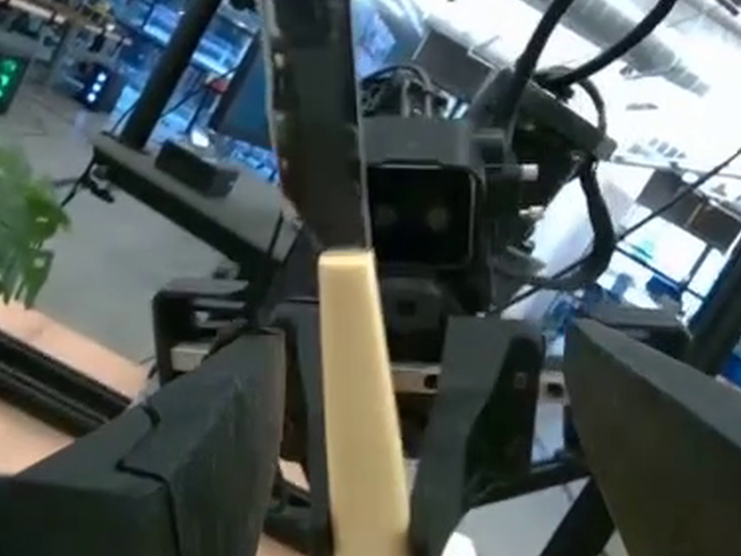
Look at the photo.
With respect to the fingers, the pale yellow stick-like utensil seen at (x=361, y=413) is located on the left.
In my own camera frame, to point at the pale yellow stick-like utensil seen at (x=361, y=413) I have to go down.
